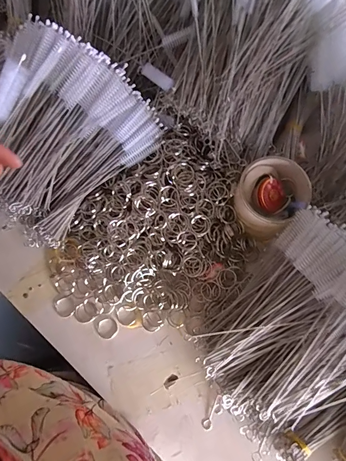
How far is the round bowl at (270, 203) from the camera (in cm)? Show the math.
Endpoints: (266, 157), (266, 240)
Physical span ≈ 10.2 cm
Span in pixels = 240 - 157 = 83 px
Focal length ≈ 330 px
Distance = focal length * physical span / span in pixels = 330 * 10.2 / 83 = 40.6 cm
